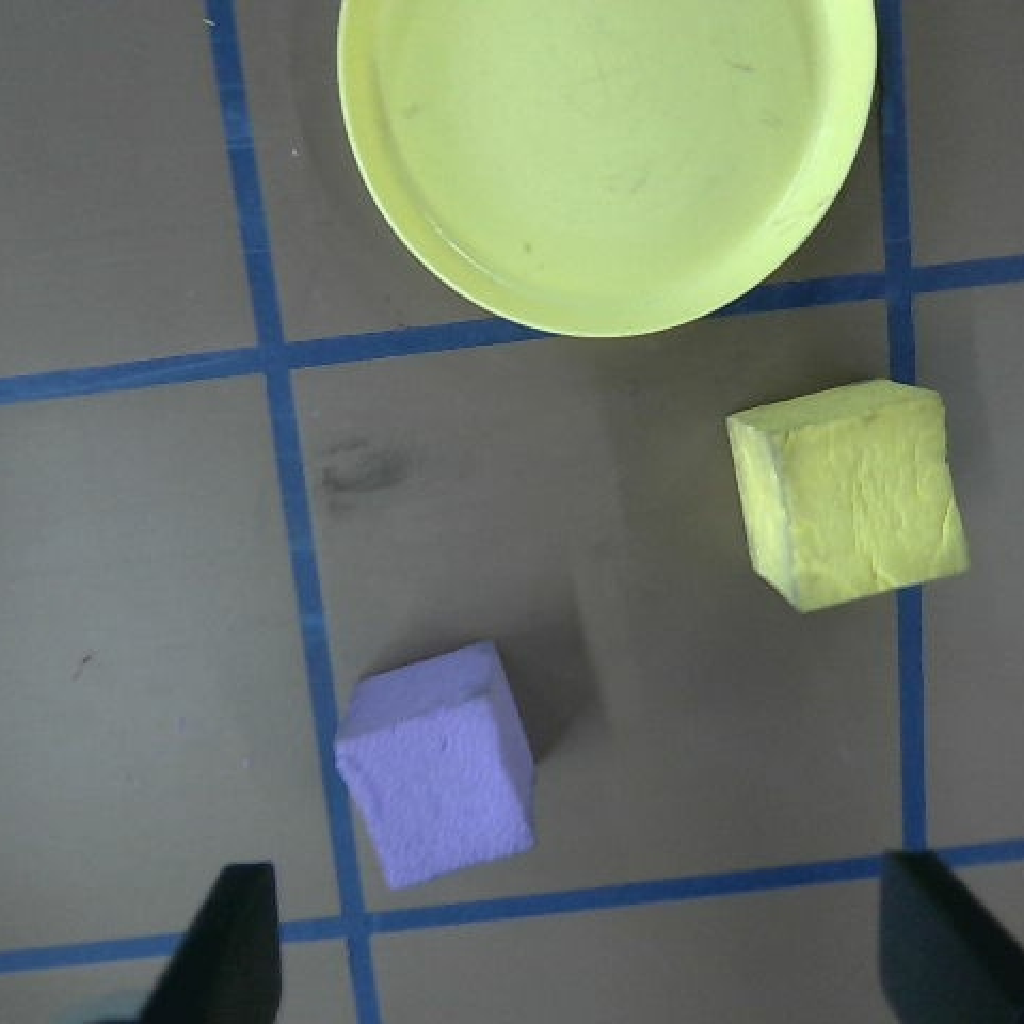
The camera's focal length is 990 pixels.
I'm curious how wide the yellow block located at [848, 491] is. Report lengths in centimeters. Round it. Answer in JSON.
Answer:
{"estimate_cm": 8}
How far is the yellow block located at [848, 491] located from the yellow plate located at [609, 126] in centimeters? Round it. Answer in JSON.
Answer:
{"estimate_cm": 15}
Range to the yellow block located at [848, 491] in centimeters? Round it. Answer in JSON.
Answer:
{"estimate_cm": 32}
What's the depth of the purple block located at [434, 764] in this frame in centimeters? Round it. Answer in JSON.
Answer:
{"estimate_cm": 34}
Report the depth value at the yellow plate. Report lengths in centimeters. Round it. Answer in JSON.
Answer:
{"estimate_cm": 35}
